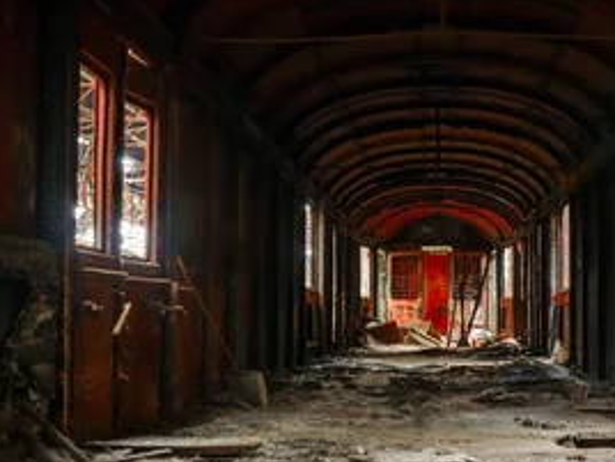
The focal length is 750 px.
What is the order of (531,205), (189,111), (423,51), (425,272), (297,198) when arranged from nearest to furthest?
(189,111) < (423,51) < (297,198) < (531,205) < (425,272)

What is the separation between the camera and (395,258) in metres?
37.0

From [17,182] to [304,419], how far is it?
437cm

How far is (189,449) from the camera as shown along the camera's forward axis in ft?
22.8

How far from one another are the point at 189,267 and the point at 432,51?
5219 mm

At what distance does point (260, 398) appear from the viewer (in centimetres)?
1044

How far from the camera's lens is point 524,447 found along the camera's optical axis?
22.6ft

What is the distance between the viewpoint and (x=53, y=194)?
668cm

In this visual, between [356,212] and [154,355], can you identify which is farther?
[356,212]

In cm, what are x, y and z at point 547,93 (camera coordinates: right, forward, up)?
(407, 1250, 235)

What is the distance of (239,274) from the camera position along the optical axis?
38.0ft

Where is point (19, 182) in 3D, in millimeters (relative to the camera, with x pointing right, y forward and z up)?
(-2201, 6373, 360)

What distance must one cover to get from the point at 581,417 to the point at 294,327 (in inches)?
307

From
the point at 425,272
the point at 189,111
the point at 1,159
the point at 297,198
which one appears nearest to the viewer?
the point at 1,159

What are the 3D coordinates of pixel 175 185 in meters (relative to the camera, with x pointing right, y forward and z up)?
(-1.49, 9.20, 0.52)

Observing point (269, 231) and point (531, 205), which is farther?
point (531, 205)

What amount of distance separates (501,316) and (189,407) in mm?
22306

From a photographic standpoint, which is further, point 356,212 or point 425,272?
point 425,272

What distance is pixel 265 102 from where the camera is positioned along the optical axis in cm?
1257

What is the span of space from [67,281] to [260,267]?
6.36m

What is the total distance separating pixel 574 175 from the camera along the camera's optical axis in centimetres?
1468

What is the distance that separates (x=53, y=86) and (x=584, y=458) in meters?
5.49

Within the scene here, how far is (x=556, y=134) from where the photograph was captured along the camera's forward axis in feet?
47.1
